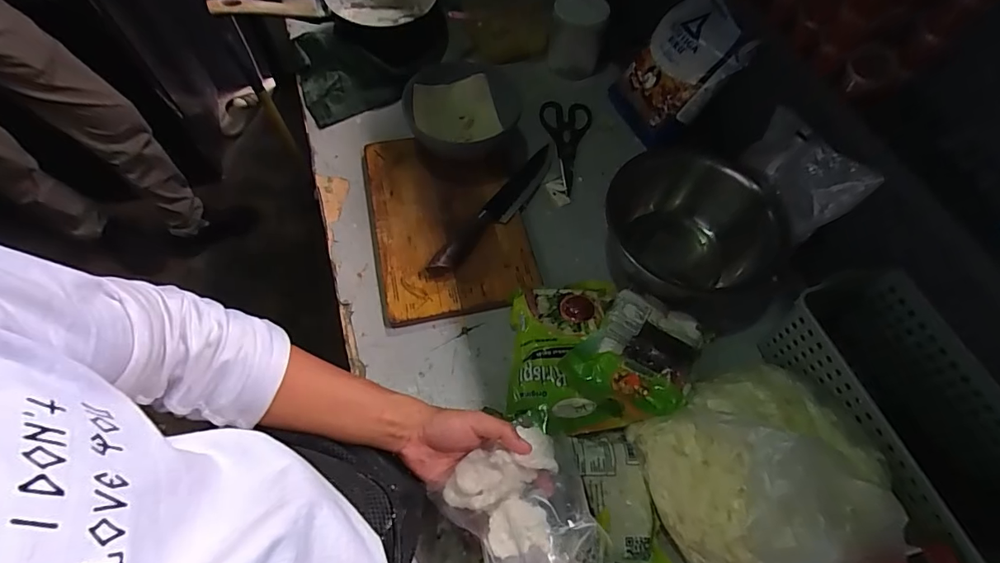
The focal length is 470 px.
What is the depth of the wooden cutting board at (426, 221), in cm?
64.0
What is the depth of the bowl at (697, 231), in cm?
58.6
